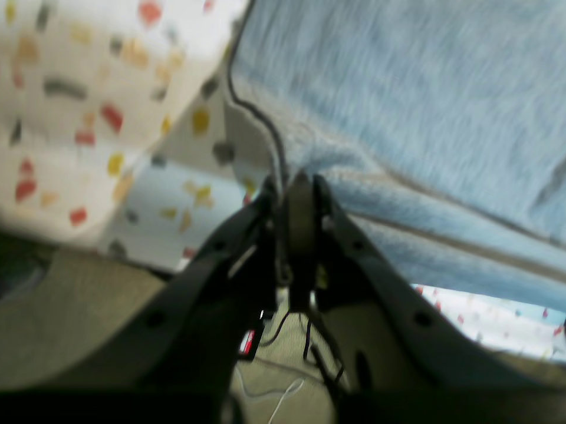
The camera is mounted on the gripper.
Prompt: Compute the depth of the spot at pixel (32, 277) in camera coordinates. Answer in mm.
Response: Roughly 828 mm.

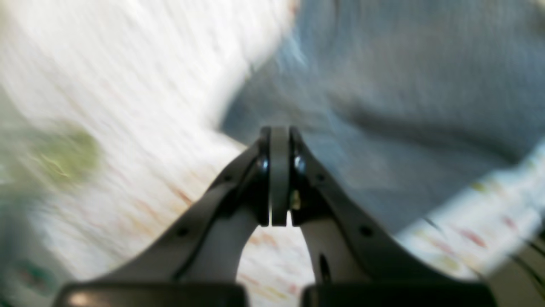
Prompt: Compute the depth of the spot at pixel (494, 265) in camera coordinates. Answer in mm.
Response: Roughly 199 mm.

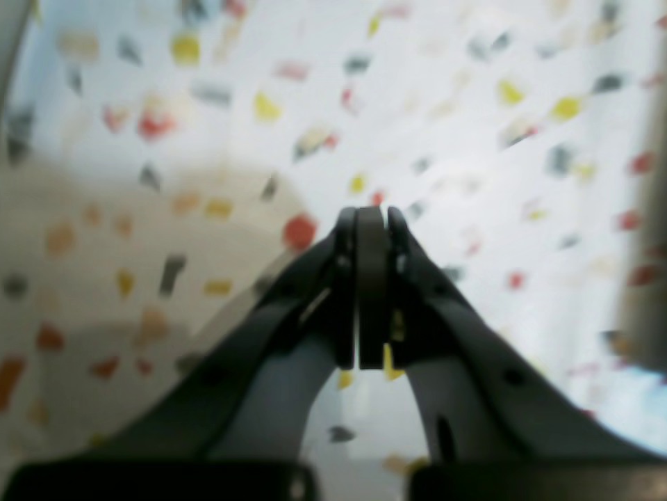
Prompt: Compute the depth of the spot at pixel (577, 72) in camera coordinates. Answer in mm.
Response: Roughly 148 mm.

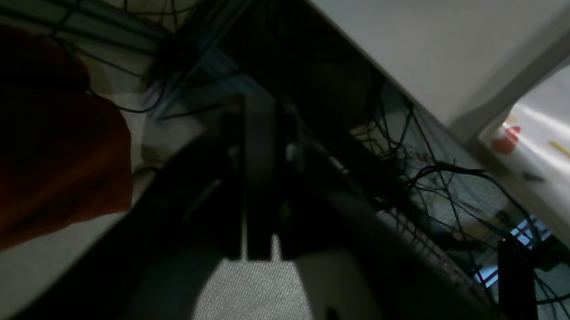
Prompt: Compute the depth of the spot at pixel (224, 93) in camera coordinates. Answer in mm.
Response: Roughly 945 mm.

